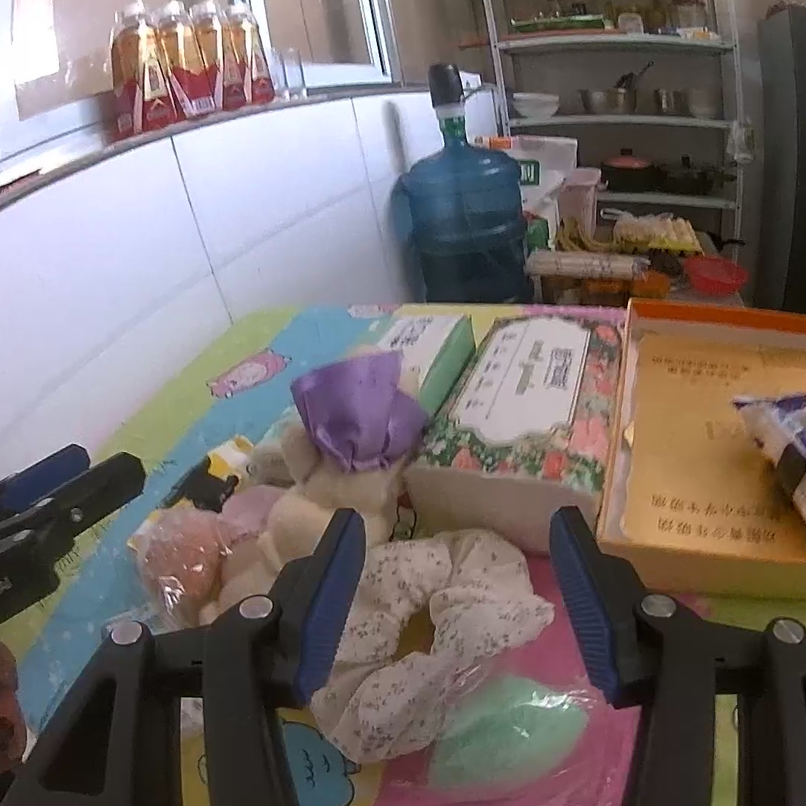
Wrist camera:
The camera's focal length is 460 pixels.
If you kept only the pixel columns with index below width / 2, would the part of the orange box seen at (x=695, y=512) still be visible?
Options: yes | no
no
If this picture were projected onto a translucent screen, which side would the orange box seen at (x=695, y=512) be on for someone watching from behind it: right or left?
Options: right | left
left
